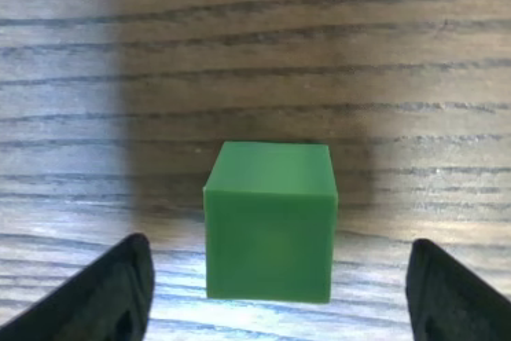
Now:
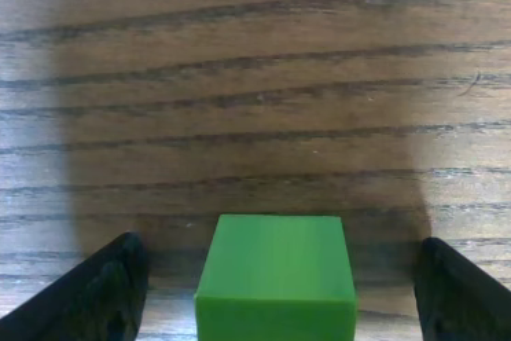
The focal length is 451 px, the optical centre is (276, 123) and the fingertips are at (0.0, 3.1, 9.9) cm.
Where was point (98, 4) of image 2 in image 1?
out of view
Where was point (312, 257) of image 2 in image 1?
[302, 168]
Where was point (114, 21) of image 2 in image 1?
out of view
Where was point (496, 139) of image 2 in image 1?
[461, 78]
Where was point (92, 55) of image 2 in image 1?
out of view
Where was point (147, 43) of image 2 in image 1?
out of view
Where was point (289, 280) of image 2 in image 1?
[282, 181]
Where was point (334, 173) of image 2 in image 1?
[323, 106]
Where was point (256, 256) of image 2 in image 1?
[254, 166]
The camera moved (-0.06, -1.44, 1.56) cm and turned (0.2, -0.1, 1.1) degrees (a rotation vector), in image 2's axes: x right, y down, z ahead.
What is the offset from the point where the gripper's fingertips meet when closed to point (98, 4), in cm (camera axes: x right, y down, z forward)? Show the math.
In image 1: out of view, so can't triangulate
Estimated depth ~ 8.5 cm
Right of the camera = (x - centre x) * depth / focal length = (98 - 276) * 8.5 / 451 = -3.4 cm
Down from the camera = (y - centre y) * depth / focal length = (4 - 123) * 8.5 / 451 = -2.2 cm
From the fingertips = (right, down, depth) - fingertips = (-3.4, -2.2, 8.5) - (0.0, 3.1, 9.9) = (-3.4, -5.3, -1.4) cm
Between the fingers? no
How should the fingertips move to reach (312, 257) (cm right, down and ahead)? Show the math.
In image 1: (302, 168)
Lens distortion: small
Corrected for the turn = (302, 168) rotated by (-0.2, 0.1, -1.1) degrees = (304, 169)
Disparity in y = 169 - 257 = -88 px
Pixels from centre = 169 - 123 = 46 px
Depth = (focal length * move down - pixels from centre * move ahead) / disparity = (451 * (-1.44) - 46 * 1.56) / (-88) = (-649.44 - 71.76) / (-88) = -721.2 / (-88) = 8.2 cm
Right of the camera = (x - centre x) * depth / focal length = (312 - 276) * 8.2 / 451 = 0.7 cm
Down from the camera = (y - centre y) * depth / focal length = (257 - 123) * 8.2 / 451 = 2.4 cm
From the fingertips = (right, down, depth) - fingertips = (0.7, 2.4, 8.2) - (0.0, 3.1, 9.9) = (0.7, -0.7, -1.7) cm
Between the fingers? maybe
